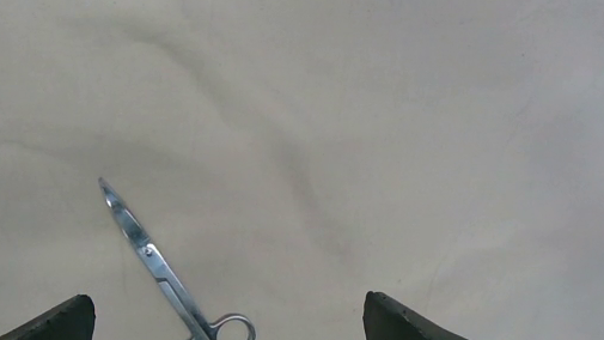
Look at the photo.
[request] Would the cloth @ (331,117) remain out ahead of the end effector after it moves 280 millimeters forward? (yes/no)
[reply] No
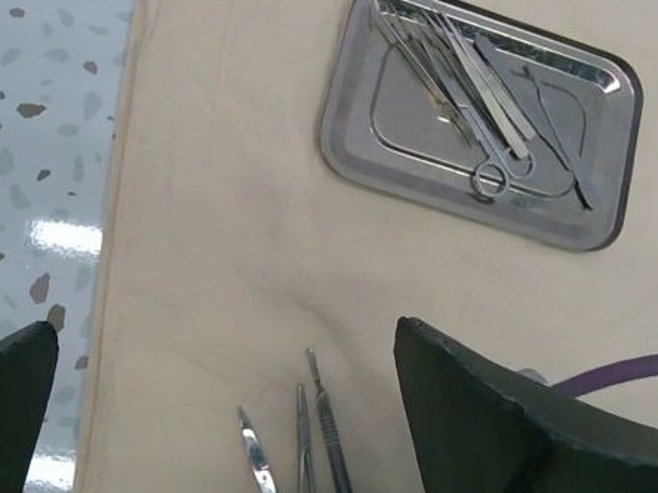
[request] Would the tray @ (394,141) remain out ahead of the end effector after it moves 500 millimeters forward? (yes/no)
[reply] No
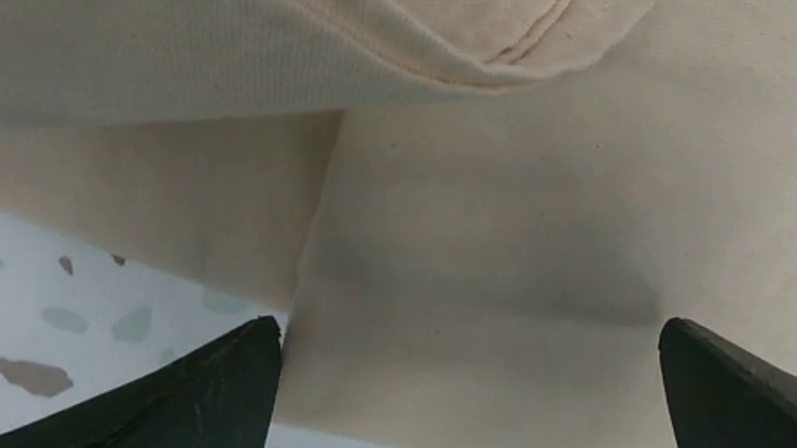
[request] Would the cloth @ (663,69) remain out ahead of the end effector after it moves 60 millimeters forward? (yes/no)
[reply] No
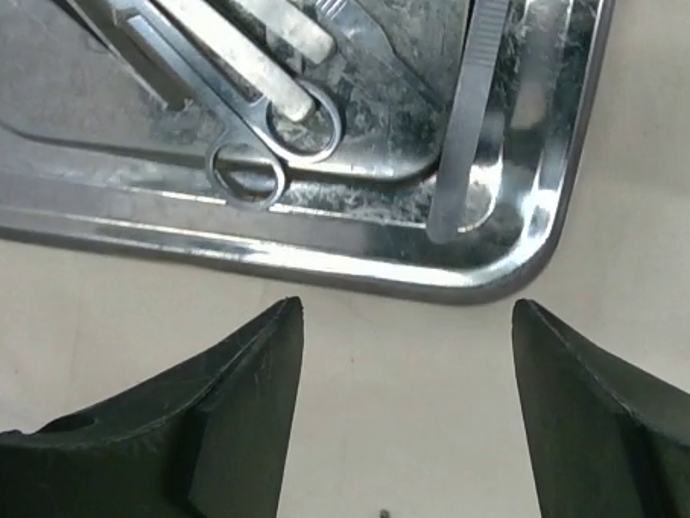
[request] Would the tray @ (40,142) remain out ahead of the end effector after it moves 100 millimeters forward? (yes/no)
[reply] No
